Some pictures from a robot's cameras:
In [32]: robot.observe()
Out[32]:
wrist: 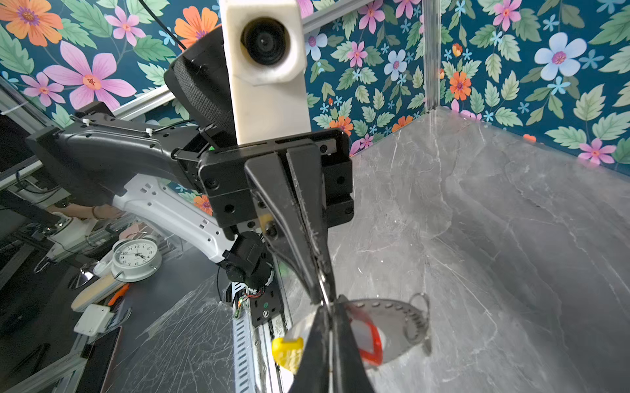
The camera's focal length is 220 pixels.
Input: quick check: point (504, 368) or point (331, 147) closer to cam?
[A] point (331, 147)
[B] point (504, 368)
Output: [A]
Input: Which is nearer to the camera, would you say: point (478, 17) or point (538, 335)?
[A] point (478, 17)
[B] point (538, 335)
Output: [B]
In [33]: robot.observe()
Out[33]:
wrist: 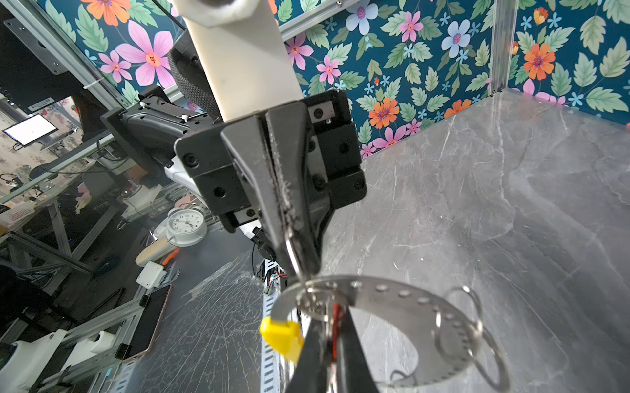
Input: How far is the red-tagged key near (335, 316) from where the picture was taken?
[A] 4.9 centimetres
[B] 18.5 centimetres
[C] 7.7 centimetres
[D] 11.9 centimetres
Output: [C]
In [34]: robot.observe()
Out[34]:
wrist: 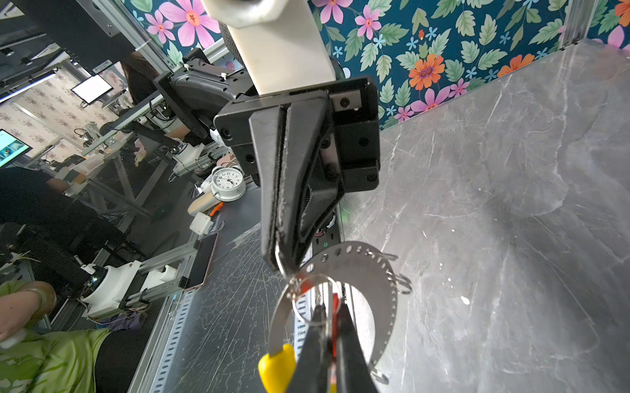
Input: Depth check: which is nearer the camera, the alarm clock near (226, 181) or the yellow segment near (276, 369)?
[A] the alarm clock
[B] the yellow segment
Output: [B]
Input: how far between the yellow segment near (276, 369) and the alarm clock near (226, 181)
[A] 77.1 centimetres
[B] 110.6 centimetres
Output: [A]
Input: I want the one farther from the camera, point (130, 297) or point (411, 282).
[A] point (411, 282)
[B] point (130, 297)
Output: [B]
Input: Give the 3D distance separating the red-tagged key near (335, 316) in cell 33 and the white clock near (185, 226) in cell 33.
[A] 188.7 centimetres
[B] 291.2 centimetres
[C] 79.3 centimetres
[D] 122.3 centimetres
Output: [C]
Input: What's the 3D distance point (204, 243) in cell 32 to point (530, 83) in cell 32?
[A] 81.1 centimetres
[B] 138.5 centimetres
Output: [A]
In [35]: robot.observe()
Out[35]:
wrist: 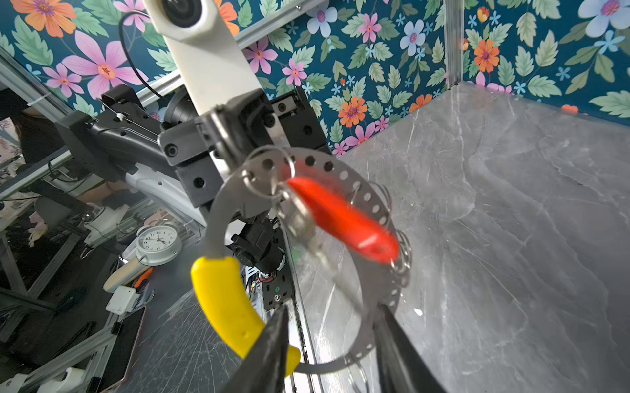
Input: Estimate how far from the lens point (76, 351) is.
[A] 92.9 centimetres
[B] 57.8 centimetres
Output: [B]
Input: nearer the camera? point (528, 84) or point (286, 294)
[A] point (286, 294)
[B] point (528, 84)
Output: [A]
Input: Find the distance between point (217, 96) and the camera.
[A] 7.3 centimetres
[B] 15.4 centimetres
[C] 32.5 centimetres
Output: [B]
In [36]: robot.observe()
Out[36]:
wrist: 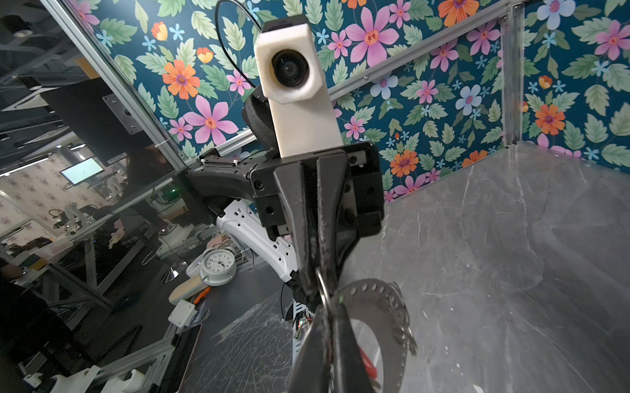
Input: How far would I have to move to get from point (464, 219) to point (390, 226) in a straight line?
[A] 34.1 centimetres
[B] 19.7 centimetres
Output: [B]
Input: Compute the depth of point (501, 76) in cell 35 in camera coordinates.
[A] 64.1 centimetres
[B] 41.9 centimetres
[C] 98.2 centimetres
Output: [A]
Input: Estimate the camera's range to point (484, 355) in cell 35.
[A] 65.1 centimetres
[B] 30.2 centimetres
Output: [B]
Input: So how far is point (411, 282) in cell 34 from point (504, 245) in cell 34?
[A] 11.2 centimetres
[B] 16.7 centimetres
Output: [B]
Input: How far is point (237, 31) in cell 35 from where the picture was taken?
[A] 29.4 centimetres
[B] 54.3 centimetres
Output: [B]
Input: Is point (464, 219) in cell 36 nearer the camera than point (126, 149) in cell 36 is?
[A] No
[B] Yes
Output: [B]
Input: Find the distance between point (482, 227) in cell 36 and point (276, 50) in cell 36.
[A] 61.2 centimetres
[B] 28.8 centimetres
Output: [A]
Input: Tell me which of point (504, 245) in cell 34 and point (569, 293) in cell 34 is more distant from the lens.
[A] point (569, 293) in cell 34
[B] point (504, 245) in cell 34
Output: [B]
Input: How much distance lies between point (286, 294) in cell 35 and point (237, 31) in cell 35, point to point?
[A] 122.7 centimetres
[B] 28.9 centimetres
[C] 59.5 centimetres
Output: [C]
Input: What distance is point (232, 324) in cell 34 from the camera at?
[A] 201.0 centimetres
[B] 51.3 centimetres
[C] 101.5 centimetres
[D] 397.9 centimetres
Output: [B]
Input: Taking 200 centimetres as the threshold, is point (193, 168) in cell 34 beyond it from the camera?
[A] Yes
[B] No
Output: [B]
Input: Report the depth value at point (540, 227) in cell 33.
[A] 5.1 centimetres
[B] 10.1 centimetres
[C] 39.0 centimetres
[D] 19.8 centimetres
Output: [C]
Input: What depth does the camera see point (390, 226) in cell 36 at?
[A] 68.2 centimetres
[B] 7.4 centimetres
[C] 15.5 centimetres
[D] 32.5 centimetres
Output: [A]
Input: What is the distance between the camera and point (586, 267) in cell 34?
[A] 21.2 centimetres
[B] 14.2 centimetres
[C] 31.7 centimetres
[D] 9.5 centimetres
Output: [C]
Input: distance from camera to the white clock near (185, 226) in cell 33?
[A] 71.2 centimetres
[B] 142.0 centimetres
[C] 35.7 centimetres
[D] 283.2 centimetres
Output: [A]
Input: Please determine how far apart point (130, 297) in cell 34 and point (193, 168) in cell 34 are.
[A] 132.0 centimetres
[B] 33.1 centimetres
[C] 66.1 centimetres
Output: [C]
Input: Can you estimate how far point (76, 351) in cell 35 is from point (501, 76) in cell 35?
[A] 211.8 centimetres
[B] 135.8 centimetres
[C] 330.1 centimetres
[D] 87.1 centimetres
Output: [B]
